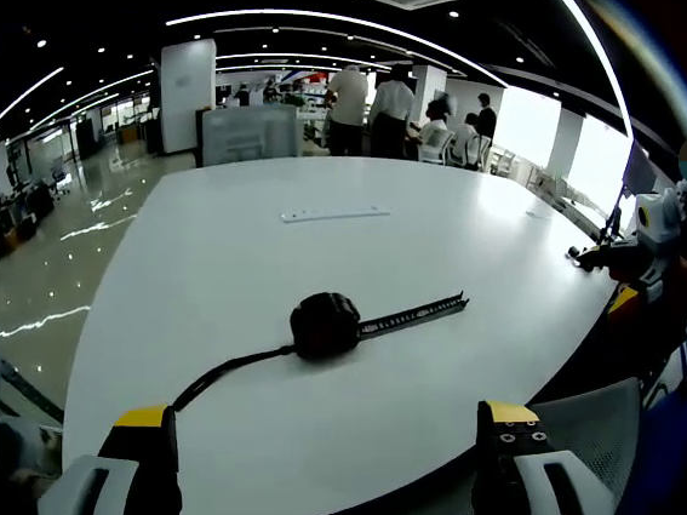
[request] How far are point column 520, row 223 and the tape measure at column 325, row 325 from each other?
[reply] 97.4 cm
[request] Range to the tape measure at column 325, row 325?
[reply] 29.5 cm
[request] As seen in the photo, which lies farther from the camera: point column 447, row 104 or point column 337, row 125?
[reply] Point column 447, row 104
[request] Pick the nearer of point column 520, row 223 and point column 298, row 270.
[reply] Point column 298, row 270
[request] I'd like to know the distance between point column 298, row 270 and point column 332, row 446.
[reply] 30.6 cm
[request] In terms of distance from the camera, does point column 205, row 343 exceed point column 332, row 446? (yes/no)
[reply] Yes
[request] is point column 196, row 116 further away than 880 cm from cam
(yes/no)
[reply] No
